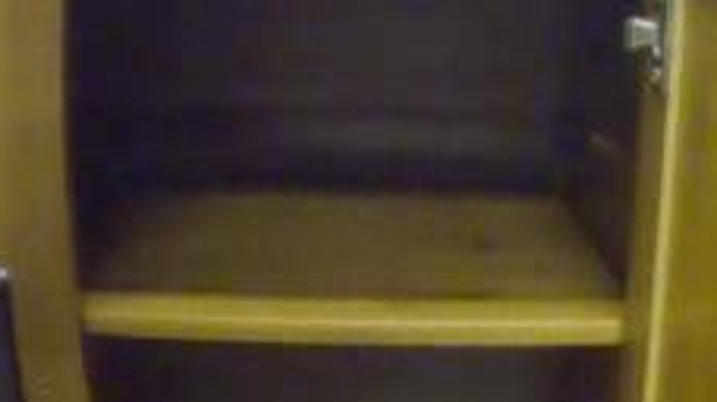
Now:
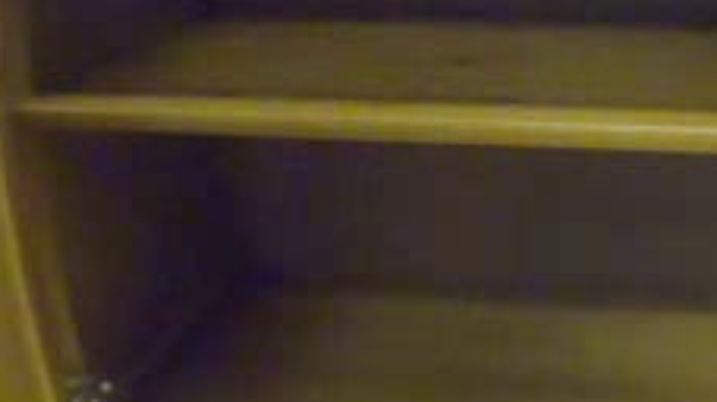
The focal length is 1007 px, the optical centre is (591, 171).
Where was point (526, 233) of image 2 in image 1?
[203, 396]
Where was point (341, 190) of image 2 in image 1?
hidden
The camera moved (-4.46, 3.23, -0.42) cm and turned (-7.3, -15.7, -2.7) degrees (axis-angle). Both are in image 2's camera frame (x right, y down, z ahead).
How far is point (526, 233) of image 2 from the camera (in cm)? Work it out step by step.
In image 1: (203, 396)
Lens distortion: too large to triangulate
Depth by eye ≈ 76.0 cm
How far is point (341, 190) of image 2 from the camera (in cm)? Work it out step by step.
In image 1: hidden, so can't triangulate
Depth by eye ≈ 75.2 cm
